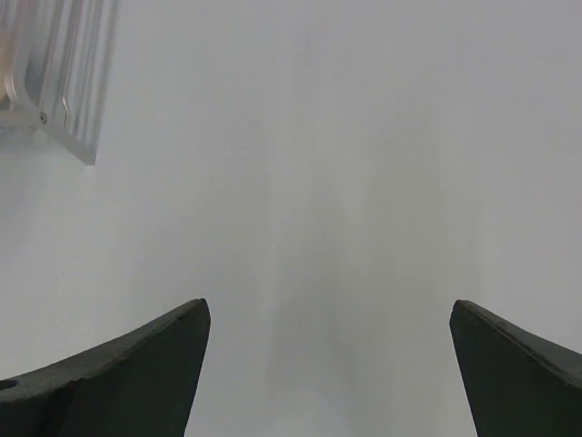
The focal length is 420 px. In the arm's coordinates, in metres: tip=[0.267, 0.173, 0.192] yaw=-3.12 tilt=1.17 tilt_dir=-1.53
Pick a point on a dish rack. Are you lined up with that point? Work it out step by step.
Dish rack: at (44, 48)
Where the gripper would land, going straight down: (345, 349)
Offset right in the image ≈ -0.272 m
Offset up in the image ≈ 0.270 m
Image right, in the arm's axes = (cos(yaw), sin(yaw)) = (cos(-3.12), sin(-3.12)) = (-1.000, -0.022)
Image up, in the arm's axes = (-sin(yaw), cos(yaw)) = (0.022, -1.000)
Move = offset right × image right + offset up × image up = -0.272 × (-1.000, -0.022) + 0.270 × (0.022, -1.000) = (0.278, -0.264) m
New position = tip + move = (0.267, 0.173) + (0.278, -0.264) = (0.545, -0.091) m
Distance to move = √(0.278² + (-0.264)²) = 0.383 m
Lined up (within 0.02 m)? 0.383 ≥ 0.02, so no
